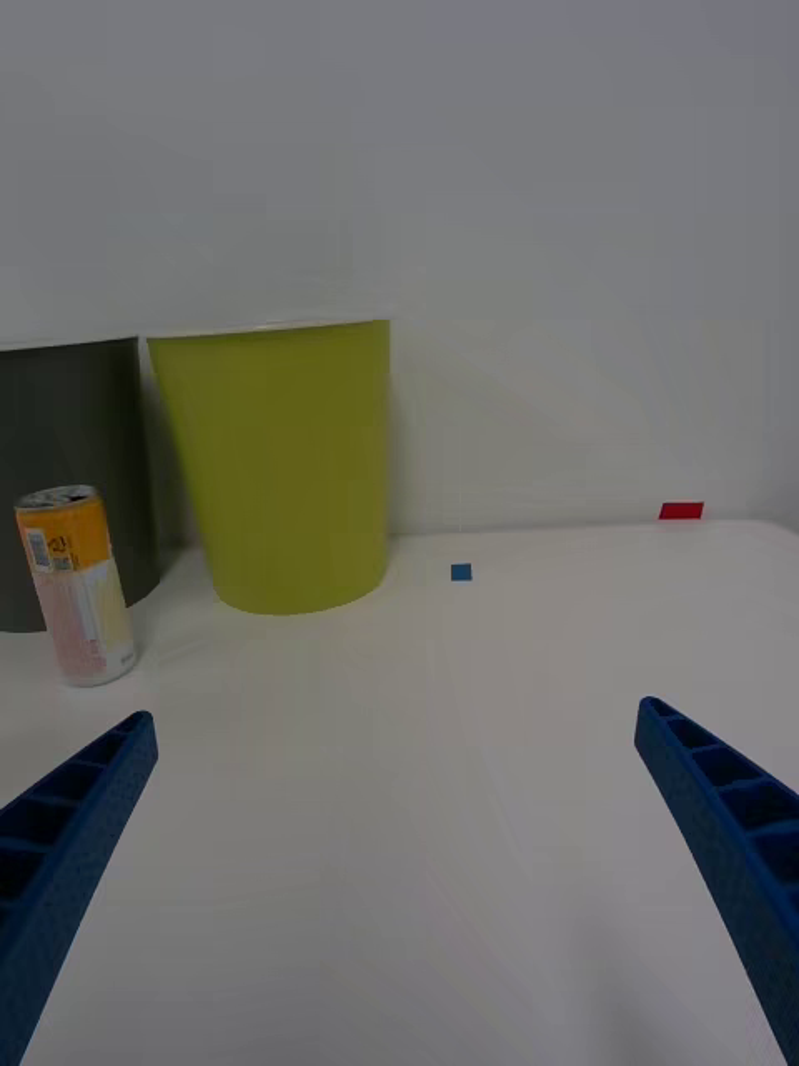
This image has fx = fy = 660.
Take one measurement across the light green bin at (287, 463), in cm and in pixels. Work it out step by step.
Physical size ≈ 16.5 cm
Edge pixels: (187, 479), (387, 461)
Size in the image = √((387 − 187)² + (479 − 461)²) = 201 px
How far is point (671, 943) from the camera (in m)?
0.255
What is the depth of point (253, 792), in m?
0.349
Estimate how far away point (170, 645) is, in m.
0.508
